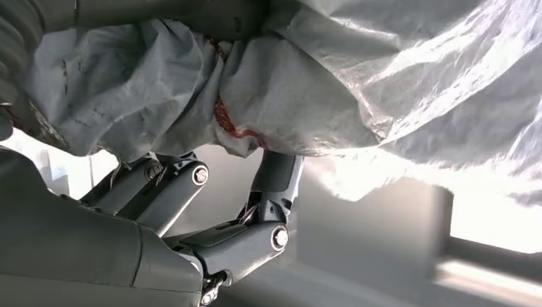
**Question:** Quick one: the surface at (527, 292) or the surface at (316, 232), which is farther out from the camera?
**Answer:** surface at (316, 232)

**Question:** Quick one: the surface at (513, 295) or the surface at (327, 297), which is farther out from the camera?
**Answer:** surface at (327, 297)

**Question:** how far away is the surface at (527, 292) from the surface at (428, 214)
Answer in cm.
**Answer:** 74

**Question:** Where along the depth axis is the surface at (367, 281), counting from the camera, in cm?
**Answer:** 311

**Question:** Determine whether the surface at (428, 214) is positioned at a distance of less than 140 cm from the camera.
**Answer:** no

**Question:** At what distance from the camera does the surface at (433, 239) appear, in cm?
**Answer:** 273

